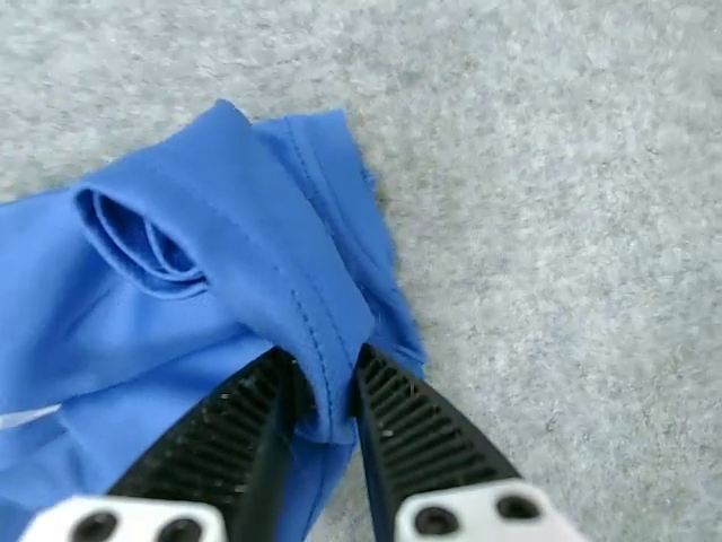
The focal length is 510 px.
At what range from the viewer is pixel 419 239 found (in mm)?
237

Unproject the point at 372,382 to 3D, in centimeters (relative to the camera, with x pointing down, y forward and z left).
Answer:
(2.6, 11.2, -0.5)

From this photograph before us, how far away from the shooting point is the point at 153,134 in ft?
0.707

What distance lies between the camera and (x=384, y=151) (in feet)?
0.781

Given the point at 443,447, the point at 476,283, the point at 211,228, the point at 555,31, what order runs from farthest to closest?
the point at 555,31, the point at 476,283, the point at 211,228, the point at 443,447

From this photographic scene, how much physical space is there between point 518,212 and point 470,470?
189 mm

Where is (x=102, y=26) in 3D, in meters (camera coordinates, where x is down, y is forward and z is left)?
(-0.100, 0.216, 0.104)

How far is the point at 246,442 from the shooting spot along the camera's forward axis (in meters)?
0.093

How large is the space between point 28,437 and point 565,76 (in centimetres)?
28.5

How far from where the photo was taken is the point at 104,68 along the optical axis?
0.214 metres

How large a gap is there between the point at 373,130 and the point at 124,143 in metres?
0.108

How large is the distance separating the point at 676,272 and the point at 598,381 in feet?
0.242

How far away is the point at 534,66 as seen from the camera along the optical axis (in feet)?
0.872

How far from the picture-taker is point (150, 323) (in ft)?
0.508

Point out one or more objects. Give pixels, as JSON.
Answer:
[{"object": "blue shirt", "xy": [169, 282]}]

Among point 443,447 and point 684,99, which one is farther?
point 684,99

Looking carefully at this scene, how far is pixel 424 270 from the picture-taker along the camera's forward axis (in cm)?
23.6

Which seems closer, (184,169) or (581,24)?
(184,169)
